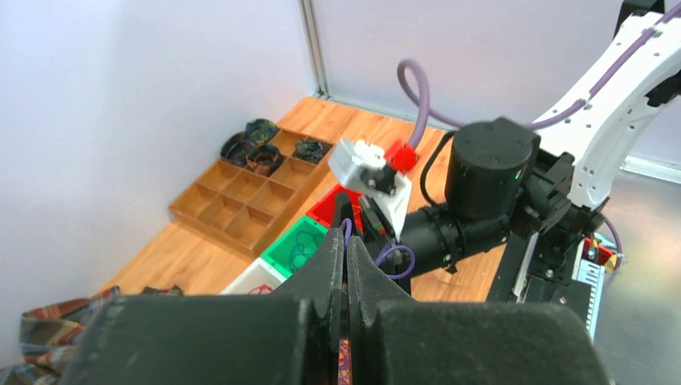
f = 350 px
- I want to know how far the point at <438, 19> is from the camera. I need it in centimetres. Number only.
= 81.5
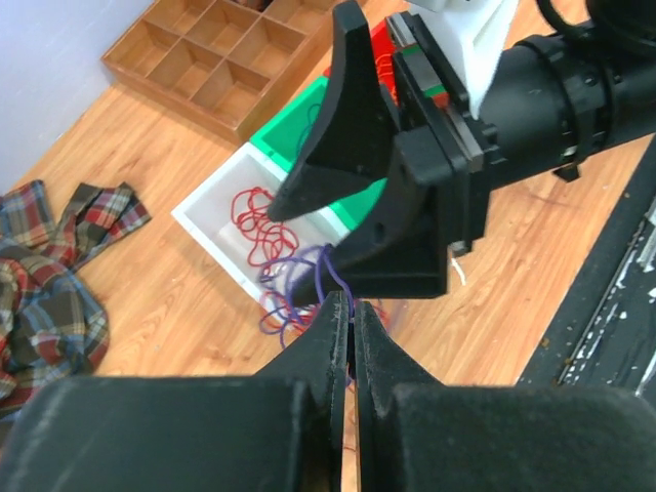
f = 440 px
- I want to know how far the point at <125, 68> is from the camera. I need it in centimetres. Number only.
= 64.0
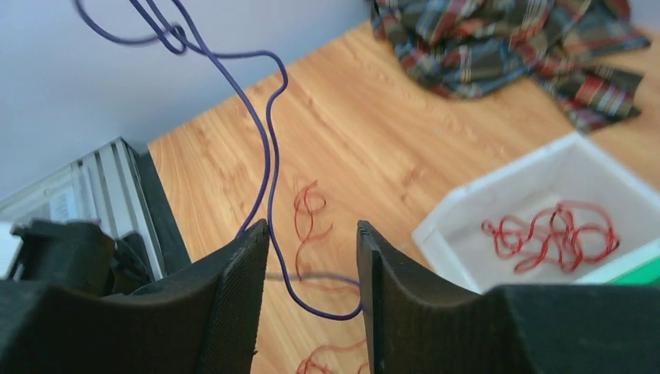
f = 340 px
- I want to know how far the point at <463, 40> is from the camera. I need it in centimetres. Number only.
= 49.6
